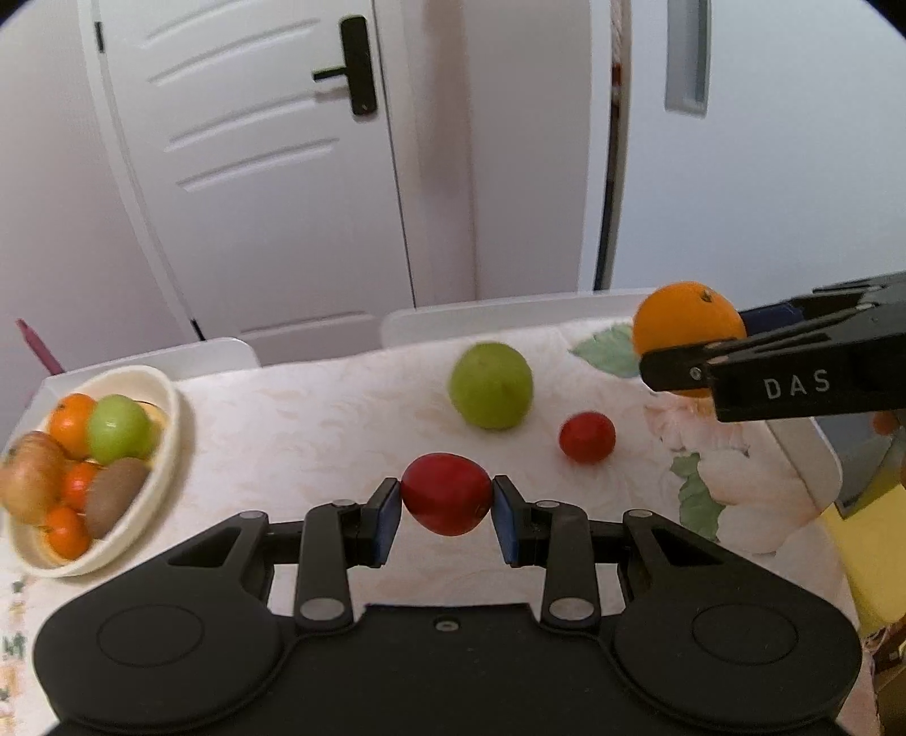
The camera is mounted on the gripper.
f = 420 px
1. For which would a laser rangefinder at the camera measure a shorter light flight time: the green fruit at [492, 379] or the red fruit at [448, 494]?
the red fruit
2. If this photo were mirrored side-to-side, on which side of centre would the fruit bowl at [146, 384] be: right or left?
right
3. If both were the same real size, which would look bigger in the photo: the red fruit at [448, 494] or the green fruit at [492, 379]?
the red fruit
